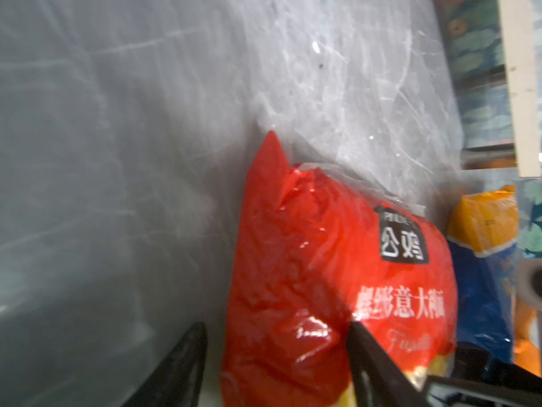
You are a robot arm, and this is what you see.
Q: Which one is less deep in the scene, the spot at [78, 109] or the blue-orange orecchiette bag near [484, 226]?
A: Looks like the spot at [78, 109].
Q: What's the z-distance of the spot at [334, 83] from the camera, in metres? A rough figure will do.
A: Maybe 0.14 metres.
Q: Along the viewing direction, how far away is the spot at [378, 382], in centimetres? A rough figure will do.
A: 6 centimetres from the camera.
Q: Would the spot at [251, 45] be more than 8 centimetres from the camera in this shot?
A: Yes.
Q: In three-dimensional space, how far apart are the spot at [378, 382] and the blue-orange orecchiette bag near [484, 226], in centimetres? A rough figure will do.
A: Close to 23 centimetres.
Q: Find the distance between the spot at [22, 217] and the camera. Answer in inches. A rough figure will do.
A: Looks like 3 inches.
